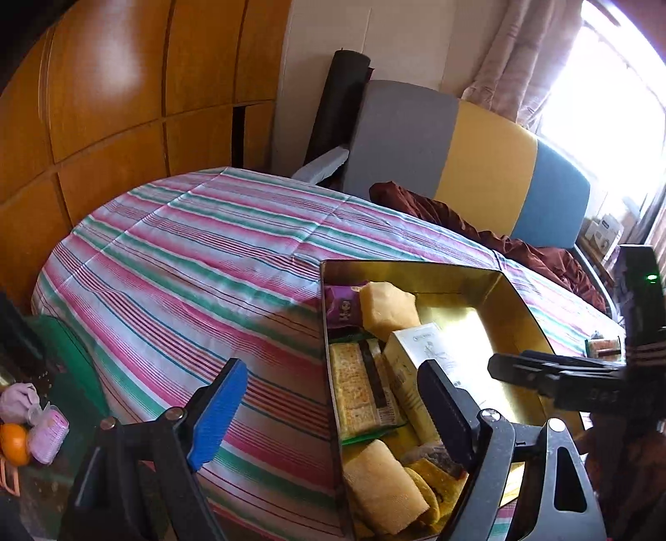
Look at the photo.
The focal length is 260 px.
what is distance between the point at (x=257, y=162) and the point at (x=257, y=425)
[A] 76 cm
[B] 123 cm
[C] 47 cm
B

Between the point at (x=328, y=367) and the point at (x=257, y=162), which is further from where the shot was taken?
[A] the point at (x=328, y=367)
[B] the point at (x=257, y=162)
B

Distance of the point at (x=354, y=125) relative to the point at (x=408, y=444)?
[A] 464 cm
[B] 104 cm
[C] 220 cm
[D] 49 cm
B

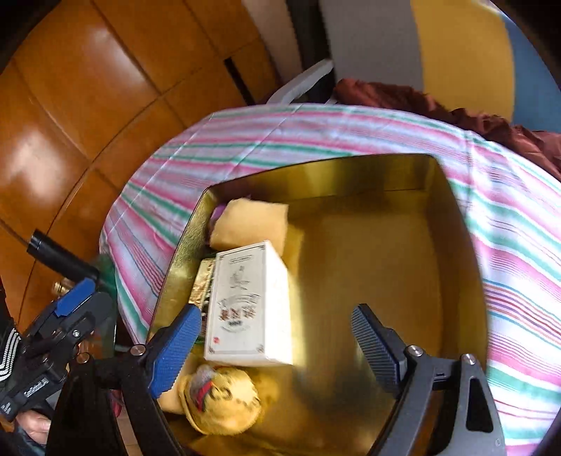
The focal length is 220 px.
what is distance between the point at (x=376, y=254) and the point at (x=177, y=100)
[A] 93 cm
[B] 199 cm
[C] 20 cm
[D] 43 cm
A

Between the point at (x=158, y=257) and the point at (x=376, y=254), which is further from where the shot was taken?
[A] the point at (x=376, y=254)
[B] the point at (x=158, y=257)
B

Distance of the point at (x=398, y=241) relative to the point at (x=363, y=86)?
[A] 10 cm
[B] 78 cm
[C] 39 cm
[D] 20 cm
C

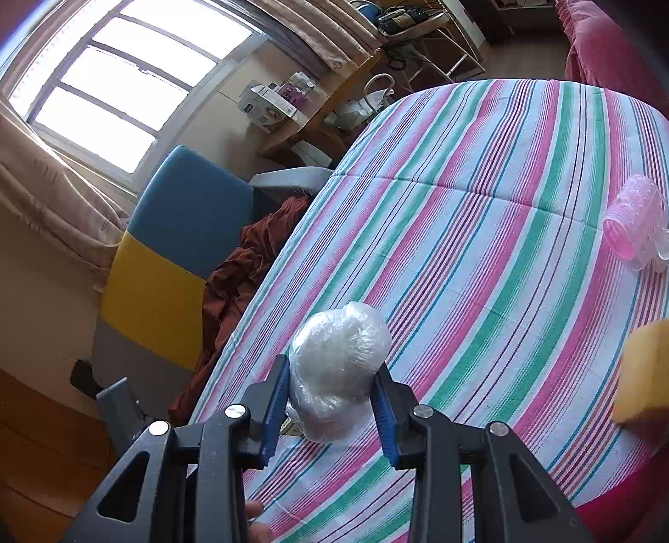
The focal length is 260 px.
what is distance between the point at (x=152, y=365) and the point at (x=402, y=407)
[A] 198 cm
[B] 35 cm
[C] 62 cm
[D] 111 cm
D

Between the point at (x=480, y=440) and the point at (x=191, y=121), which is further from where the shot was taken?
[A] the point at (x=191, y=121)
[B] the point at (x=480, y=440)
A

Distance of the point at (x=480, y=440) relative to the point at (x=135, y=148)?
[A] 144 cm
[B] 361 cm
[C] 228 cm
A

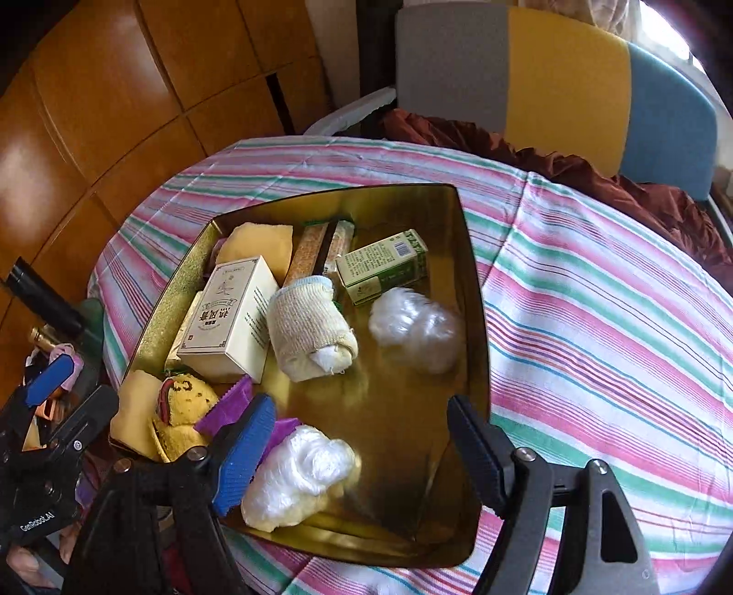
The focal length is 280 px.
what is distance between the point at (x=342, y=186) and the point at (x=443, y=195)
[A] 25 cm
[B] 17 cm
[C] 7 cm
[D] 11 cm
B

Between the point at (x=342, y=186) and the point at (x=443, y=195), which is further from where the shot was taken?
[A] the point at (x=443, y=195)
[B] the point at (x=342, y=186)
B

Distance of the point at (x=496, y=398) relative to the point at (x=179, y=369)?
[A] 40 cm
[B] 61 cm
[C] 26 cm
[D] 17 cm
C

